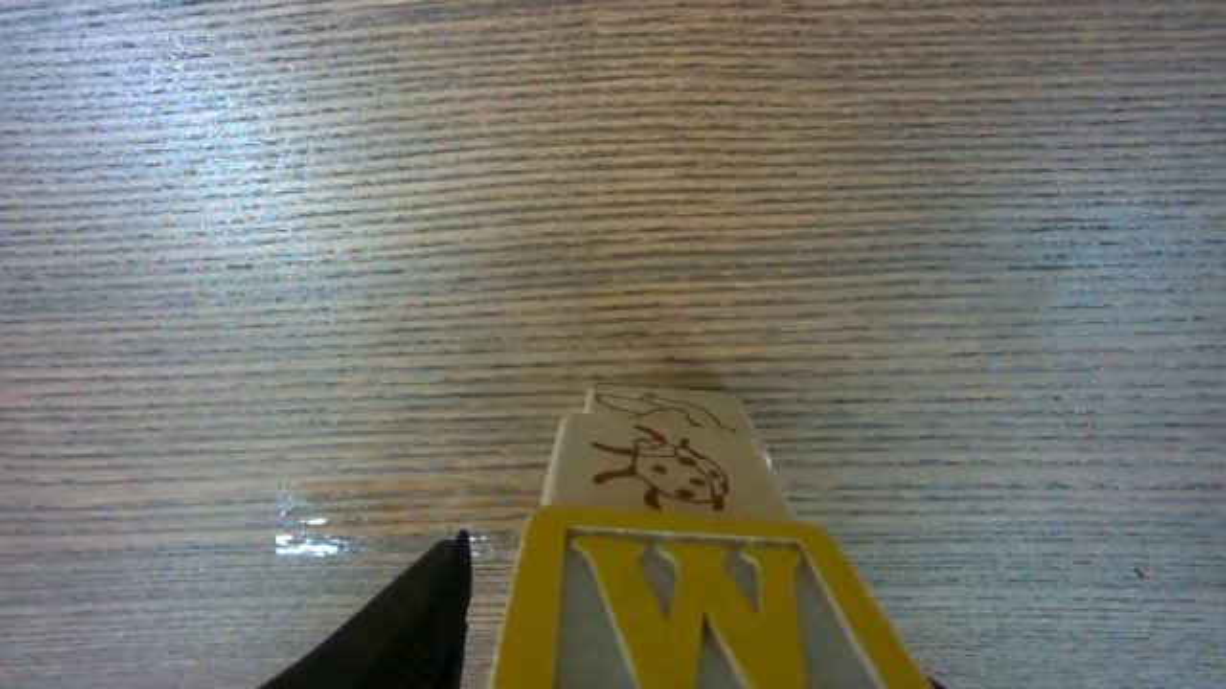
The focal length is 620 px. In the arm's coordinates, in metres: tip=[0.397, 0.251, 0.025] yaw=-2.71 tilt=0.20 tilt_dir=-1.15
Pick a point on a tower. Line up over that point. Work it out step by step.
Tower: at (659, 573)
Where the gripper would land: (607, 474)
Gap right in the image ≈ 0.005 m
Gap up in the image ≈ 0.016 m, after correcting for the viewing angle (in raw pixels, the point is below the landing spot)
Image right, in the arm's axes = (cos(yaw), sin(yaw)) = (cos(-2.71), sin(-2.71)) = (-0.908, -0.418)
Image up, in the arm's axes = (-sin(yaw), cos(yaw)) = (0.418, -0.908)
Move = gap right × image right + gap up × image up = 0.005 × (-0.908, -0.418) + 0.016 × (0.418, -0.908) = (0.002, -0.017) m
Target = tip + move = (0.397, 0.251) + (0.002, -0.017) = (0.399, 0.234) m
Length of the move = √(0.002² + (-0.017)²) = 0.017 m
Already lined up (within 0.02 m)? 0.017 < 0.02, so yes
